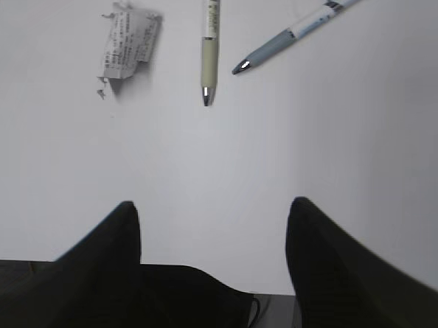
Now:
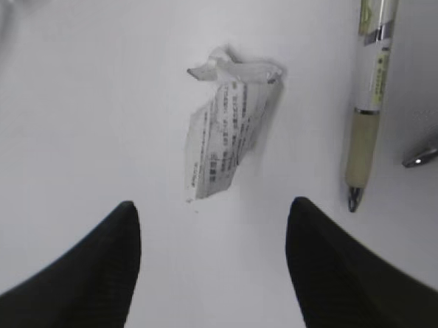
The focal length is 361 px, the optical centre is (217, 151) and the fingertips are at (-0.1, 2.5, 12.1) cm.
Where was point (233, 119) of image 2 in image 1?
[120, 32]
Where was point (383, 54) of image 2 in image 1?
[211, 2]
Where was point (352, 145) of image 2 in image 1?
[201, 60]
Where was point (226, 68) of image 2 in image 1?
[120, 8]
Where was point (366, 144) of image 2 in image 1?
[208, 58]
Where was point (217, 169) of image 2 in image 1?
[109, 60]
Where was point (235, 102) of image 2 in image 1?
[121, 22]
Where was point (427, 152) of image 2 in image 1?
[244, 63]
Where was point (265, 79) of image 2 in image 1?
[144, 15]
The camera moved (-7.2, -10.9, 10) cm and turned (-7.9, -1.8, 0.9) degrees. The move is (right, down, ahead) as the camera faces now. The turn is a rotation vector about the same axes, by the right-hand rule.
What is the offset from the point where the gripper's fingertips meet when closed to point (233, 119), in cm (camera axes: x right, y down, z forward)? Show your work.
Match in image 1: (120, 32)
Lens distortion: small
Without the rotation = (120, 32) rotated by (7.9, 1.8, -0.9) degrees = (125, -23)
Disparity in y = -23 - 119 = -142 px
Pixels from centre = -23 - 151 = -174 px
Depth = (focal length * move down - pixels from centre * move ahead) / disparity = (361 * (-10.9) - (-174) * 10) / (-142) = (-3934.9 - (-1740)) / (-142) = -2194.9 / (-142) = 15.5 cm
Right of the camera = (x - centre x) * depth / focal length = (233 - 217) * 15.5 / 361 = 0.7 cm
Down from the camera = (y - centre y) * depth / focal length = (119 - 151) * 15.5 / 361 = -1.4 cm
Offset = (right, down, depth) - fingertips = (0.7, -1.4, 15.5) - (-0.1, 2.5, 12.1) = (0.8, -3.9, 3.4) cm
Would closing now pinch that exact spot? no
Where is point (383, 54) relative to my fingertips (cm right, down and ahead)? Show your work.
Match in image 1: (211, 2)
Lens distortion: small
Without the rotation = (211, 2) rotated by (7.9, 1.8, -0.9) degrees = (219, -60)
Disparity in x = 219 - 383 = -164 px
Pixels from centre = 219 - 217 = 2 px
Depth = (focal length * move right - pixels from centre * move ahead) / disparity = (361 * (-7.2) - 2 * 10) / (-164) = (-2599.2 - 20) / (-164) = -2619.2 / (-164) = 16.0 cm
Right of the camera = (x - centre x) * depth / focal length = (383 - 217) * 16.0 / 361 = 7.4 cm
Down from the camera = (y - centre y) * depth / focal length = (54 - 151) * 16.0 / 361 = -4.3 cm
Offset = (right, down, depth) - fingertips = (7.4, -4.3, 16.0) - (-0.1, 2.5, 12.1) = (7.5, -6.8, 3.9) cm
Would closing now pinch that exact spot? no
